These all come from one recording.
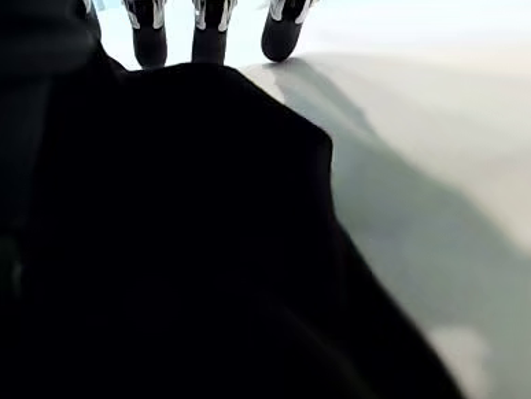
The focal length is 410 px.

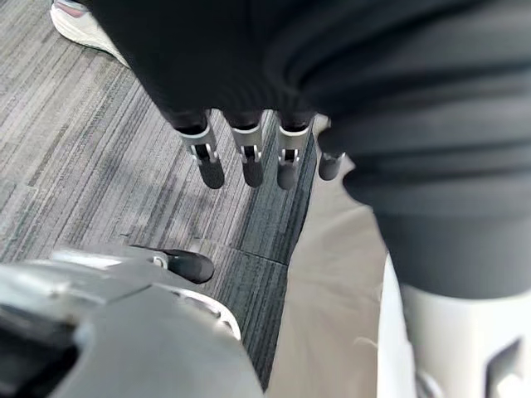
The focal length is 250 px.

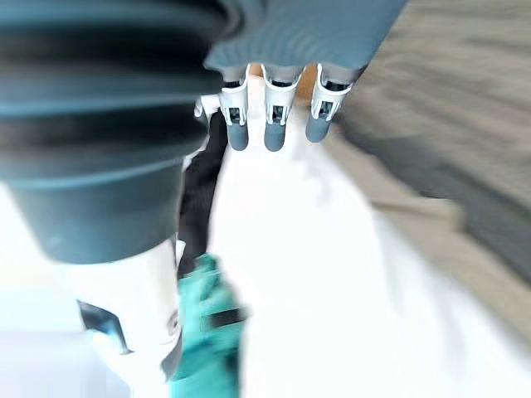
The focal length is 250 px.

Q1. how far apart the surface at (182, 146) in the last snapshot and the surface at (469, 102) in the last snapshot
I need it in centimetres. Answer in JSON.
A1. {"estimate_cm": 75.2}

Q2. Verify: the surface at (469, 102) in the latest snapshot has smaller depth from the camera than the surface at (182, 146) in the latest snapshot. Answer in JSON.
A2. {"estimate": false}

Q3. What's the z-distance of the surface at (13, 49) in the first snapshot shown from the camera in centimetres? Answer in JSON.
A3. {"estimate_cm": 4.7}

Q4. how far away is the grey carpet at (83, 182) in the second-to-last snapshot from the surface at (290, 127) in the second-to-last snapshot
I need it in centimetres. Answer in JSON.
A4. {"estimate_cm": 54.4}

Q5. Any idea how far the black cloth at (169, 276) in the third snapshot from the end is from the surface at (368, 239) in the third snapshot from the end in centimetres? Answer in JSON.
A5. {"estimate_cm": 3.9}

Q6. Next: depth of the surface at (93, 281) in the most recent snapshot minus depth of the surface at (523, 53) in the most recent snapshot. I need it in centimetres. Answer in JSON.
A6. {"estimate_cm": -42.0}

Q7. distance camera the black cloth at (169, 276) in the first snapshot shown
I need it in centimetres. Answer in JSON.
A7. {"estimate_cm": 7.0}

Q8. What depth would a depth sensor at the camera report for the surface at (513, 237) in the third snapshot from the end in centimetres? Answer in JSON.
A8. {"estimate_cm": 8.2}

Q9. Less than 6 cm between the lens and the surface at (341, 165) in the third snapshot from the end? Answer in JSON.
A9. {"estimate": false}

